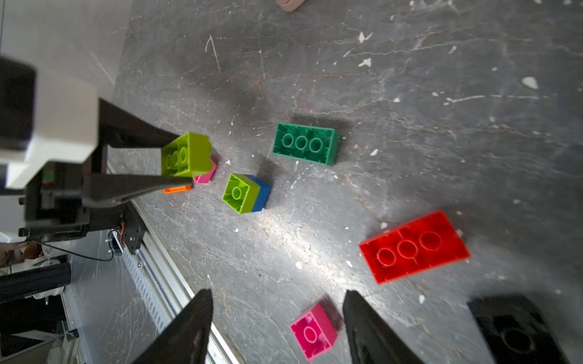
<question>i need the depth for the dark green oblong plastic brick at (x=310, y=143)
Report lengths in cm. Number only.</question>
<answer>20.3</answer>
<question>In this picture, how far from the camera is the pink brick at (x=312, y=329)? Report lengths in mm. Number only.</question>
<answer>197</answer>
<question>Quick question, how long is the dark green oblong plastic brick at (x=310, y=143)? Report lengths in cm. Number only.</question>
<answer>6.8</answer>
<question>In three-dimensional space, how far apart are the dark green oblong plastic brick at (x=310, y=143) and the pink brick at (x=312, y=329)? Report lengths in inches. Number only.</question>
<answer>6.6</answer>
